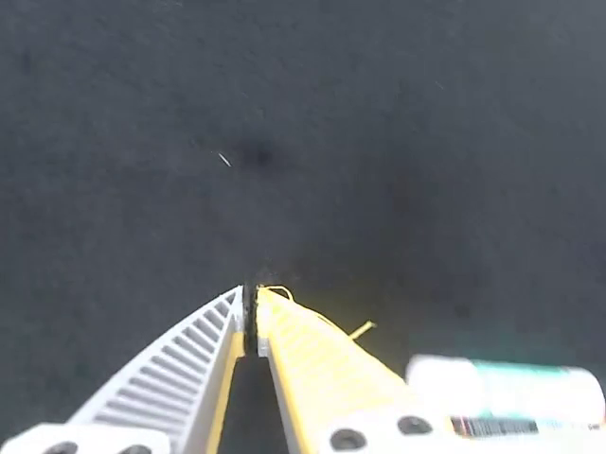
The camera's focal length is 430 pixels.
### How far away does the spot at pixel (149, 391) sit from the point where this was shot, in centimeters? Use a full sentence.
The distance between the lens and the spot at pixel (149, 391) is 8.6 cm.

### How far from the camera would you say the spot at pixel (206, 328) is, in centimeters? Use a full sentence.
Along the camera's viewing axis, the spot at pixel (206, 328) is 10.9 cm out.

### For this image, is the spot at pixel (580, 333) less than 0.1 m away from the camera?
No.

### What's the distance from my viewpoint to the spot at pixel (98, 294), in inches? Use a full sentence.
Relative to the camera, the spot at pixel (98, 294) sits at a depth of 6.4 in.

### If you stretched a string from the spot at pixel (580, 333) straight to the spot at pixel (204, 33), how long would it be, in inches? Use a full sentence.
The distance separating the spot at pixel (580, 333) and the spot at pixel (204, 33) is roughly 8.9 in.

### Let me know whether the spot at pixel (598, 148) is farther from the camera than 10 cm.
Yes.

